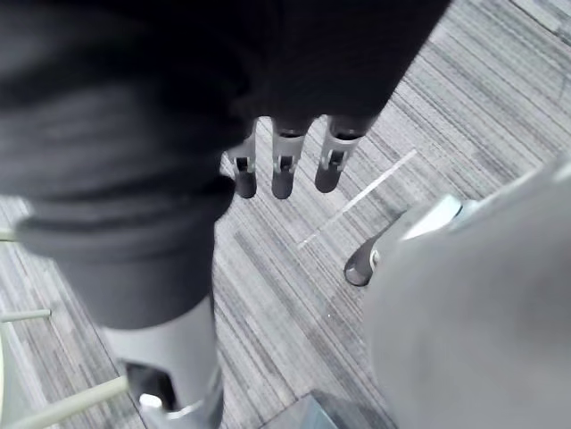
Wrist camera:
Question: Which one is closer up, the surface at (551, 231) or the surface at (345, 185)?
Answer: The surface at (551, 231).

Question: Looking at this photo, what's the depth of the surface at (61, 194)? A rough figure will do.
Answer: 4 cm.

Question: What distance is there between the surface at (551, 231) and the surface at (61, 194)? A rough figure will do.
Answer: 17 cm.

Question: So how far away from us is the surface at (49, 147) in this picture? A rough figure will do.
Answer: 4 cm.

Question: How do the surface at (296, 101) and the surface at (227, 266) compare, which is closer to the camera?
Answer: The surface at (296, 101).

